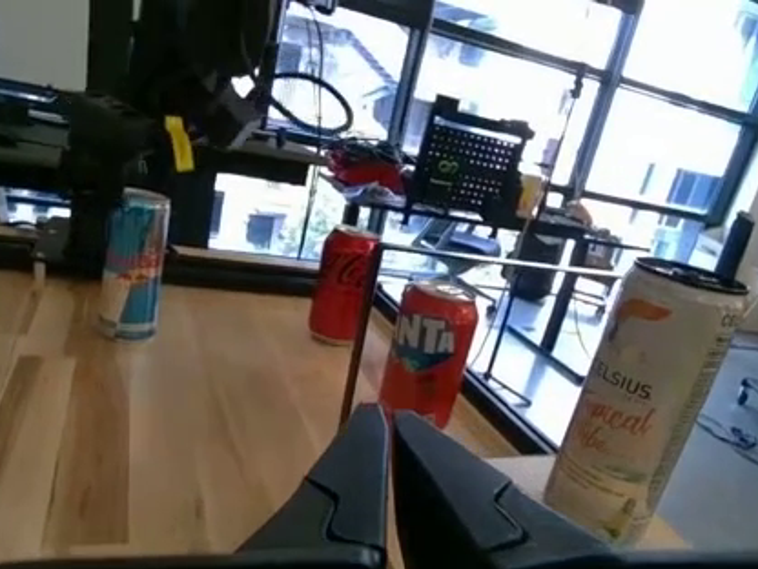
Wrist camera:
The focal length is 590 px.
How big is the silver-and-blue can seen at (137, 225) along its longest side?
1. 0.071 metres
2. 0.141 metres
2
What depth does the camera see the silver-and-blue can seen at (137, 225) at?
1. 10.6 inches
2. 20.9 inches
2
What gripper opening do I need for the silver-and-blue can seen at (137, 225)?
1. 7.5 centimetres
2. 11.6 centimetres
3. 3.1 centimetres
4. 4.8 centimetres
4
